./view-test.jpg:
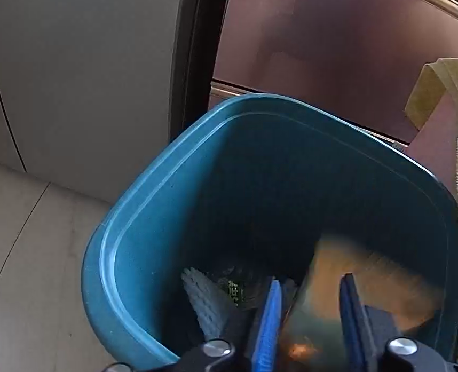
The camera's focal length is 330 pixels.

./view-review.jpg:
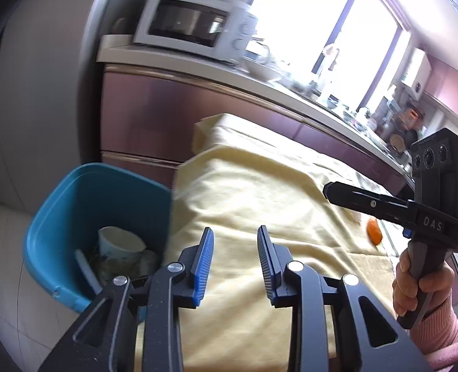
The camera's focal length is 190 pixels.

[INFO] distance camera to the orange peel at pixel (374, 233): 25.9 cm
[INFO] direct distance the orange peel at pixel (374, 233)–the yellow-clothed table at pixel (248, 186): 26.0 cm
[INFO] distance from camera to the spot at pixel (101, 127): 50.6 cm
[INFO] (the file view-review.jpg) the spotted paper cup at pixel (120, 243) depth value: 27.0 cm
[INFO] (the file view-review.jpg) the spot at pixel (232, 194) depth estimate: 21.2 cm
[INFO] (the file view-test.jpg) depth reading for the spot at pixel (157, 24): 47.9 cm
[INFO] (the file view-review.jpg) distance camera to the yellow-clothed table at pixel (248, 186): 23.6 cm
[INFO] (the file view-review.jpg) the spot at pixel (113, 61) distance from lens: 36.6 cm
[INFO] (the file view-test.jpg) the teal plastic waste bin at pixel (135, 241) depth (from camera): 17.6 cm
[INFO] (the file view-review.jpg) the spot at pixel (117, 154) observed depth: 59.3 cm
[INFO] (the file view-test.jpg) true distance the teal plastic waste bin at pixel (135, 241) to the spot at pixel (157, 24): 42.3 cm
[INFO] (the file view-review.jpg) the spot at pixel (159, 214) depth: 26.5 cm
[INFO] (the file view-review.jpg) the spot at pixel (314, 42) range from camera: 94.6 cm
